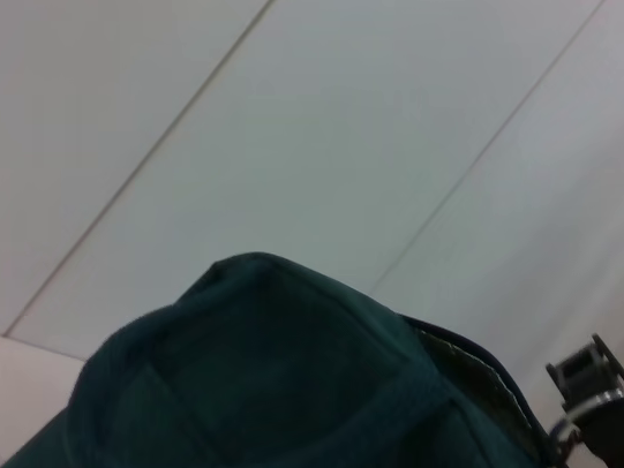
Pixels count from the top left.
What's the range from the camera to the point at column 548, row 87 (cm)? A rough figure will do.
I'd say 80 cm.
What's the range from the camera to the point at column 497, row 99 (cm)? A rough figure will do.
I'd say 75 cm.
What's the range from the camera to the point at column 62, row 316 (cm)? A rough figure will do.
I'd say 54 cm.
What's the range from the camera to the point at column 317, row 130 (cm)? A rough figure will do.
I'd say 60 cm.
What's the range from the camera to the point at column 323, row 134 (cm)? A rough figure will do.
I'd say 61 cm.
What's the range from the camera to the point at column 488, row 345 (cm)? A rough figure will do.
I'd say 112 cm.
